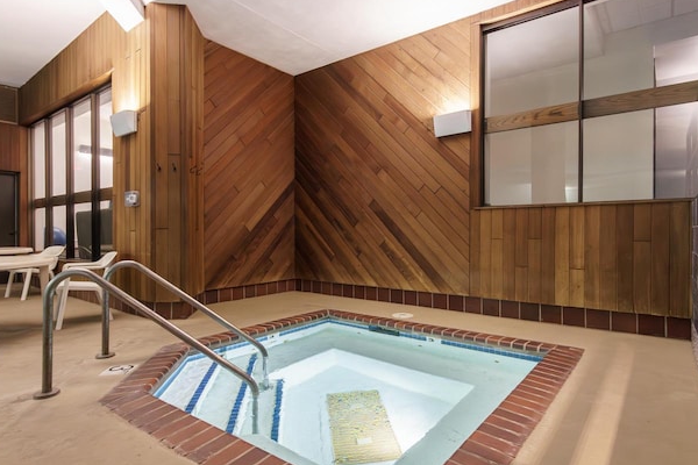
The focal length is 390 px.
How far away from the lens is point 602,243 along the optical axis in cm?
318

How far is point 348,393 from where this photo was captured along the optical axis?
2399 mm

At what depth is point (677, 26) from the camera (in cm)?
397

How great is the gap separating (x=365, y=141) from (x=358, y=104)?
47 centimetres

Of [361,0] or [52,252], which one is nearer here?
[361,0]

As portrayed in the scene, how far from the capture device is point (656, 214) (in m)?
2.94

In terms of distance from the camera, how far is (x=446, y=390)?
239 cm

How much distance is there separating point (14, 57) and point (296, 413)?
6.13 m

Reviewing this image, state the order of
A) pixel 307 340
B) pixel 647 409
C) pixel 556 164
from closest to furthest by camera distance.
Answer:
1. pixel 647 409
2. pixel 307 340
3. pixel 556 164

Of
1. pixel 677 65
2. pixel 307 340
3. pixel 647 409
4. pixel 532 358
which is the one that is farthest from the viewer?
pixel 677 65

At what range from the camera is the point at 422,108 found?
13.7 feet

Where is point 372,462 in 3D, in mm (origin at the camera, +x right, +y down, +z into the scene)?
(106, 1006, 1708)

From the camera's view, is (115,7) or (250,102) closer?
(115,7)

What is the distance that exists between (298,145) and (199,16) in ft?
6.19

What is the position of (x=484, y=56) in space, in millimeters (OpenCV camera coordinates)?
(1355, -1758, 3859)

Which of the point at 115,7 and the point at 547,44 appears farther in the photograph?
the point at 547,44

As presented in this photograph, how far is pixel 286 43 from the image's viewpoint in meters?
4.45

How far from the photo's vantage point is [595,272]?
126 inches

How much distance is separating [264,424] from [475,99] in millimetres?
3357

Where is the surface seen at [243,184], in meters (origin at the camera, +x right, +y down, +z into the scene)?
(-1.27, -0.58, 4.74)

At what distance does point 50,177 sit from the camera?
5.98m

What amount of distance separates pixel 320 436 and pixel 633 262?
2762mm

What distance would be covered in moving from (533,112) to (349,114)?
211cm
